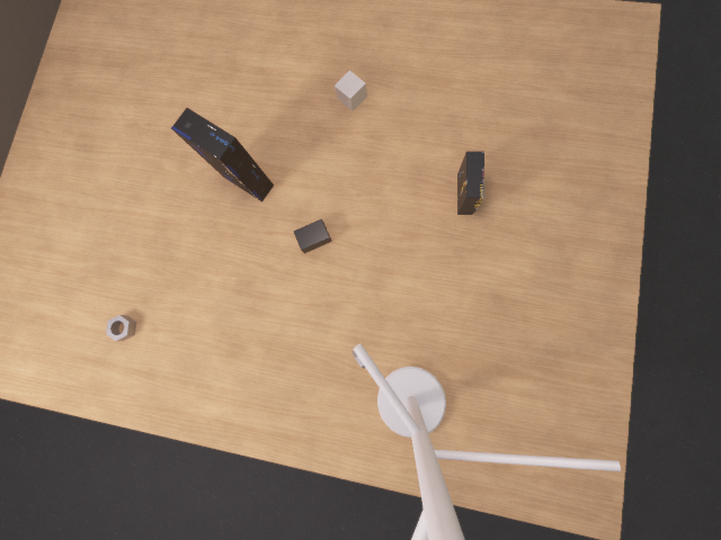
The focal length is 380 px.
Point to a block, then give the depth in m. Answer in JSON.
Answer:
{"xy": [312, 236], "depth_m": 0.641}

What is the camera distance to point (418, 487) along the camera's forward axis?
587 mm

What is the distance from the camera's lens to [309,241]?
640mm

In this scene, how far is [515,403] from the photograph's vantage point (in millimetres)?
595

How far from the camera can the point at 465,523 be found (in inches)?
46.43

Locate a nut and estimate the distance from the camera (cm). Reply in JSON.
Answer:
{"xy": [115, 327], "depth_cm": 66.3}

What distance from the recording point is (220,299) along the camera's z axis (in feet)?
2.181

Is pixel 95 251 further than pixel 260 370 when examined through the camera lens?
Yes

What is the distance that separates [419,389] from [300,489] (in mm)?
875

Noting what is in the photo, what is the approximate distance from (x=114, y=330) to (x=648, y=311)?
1469 millimetres

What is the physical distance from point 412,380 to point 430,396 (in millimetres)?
36

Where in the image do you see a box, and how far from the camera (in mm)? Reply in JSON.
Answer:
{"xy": [223, 153], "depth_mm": 521}

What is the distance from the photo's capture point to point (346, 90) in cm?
66.7

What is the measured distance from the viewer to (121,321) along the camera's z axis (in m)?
0.653

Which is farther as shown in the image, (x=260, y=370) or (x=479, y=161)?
(x=260, y=370)

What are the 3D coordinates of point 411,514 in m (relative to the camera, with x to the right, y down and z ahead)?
(0.160, 0.765, 1.197)

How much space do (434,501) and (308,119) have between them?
652mm

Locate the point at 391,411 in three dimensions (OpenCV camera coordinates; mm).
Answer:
(48, 220, 596)

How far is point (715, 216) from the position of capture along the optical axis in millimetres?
1266

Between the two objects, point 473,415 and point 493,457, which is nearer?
point 493,457
